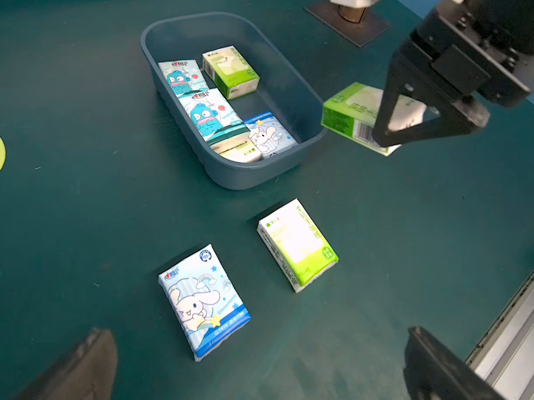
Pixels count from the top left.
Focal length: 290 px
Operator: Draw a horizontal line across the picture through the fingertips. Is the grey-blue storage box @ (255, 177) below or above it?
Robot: In the picture, the grey-blue storage box @ (255, 177) is above the fingertips.
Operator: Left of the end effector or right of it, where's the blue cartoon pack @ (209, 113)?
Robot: Looks like left.
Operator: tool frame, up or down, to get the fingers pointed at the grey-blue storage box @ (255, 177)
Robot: The gripper should go down.
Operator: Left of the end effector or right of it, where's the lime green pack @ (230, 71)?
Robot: Looks like left.
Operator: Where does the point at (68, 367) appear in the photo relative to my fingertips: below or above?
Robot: In the photo, the point at (68, 367) is below the fingertips.
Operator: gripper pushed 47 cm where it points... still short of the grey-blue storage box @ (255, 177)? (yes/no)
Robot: no
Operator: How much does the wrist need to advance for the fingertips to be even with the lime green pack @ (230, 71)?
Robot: Looks like 34.9 cm.
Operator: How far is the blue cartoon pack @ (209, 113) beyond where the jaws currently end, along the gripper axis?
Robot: Roughly 25.8 cm.
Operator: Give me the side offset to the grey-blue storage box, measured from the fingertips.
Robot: 0.5 cm left.
